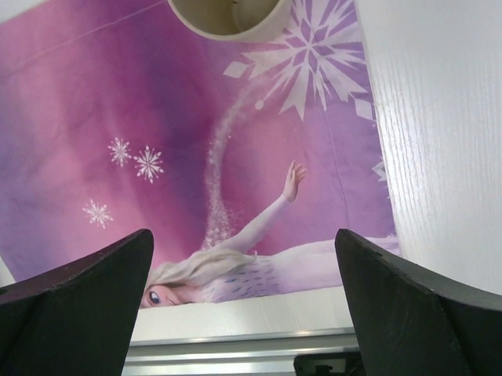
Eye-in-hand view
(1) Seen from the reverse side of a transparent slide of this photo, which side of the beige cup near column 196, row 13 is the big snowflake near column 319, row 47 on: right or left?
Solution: left
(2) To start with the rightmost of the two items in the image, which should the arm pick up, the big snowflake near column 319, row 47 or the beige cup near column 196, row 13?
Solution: the big snowflake
